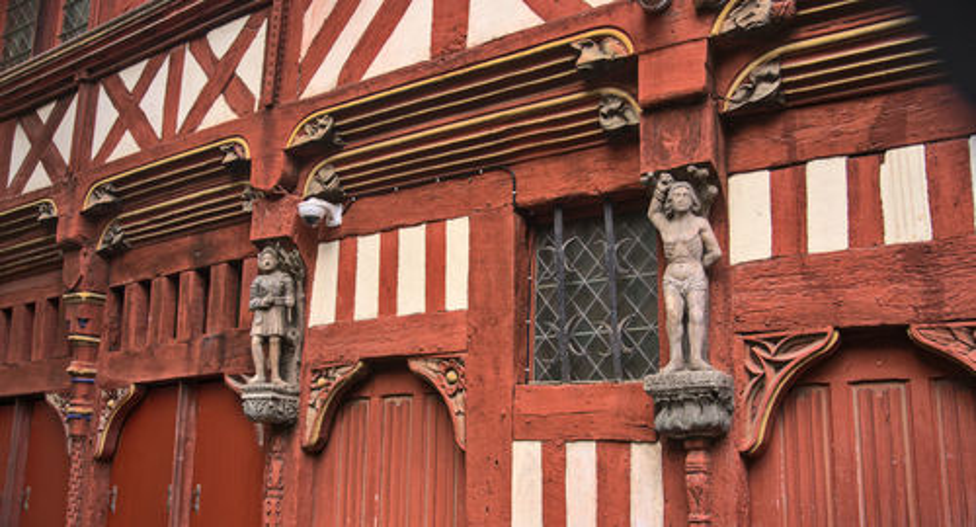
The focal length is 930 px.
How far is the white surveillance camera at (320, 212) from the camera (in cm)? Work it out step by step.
Endpoints: (297, 209), (342, 215)
True size ≈ 27.2 cm
Size in the image = √((342 - 297)² + (215 - 209)²) = 45 px
Depth = focal length × true size / size in the image = 930 × 27.2 / 45 = 562.1 cm
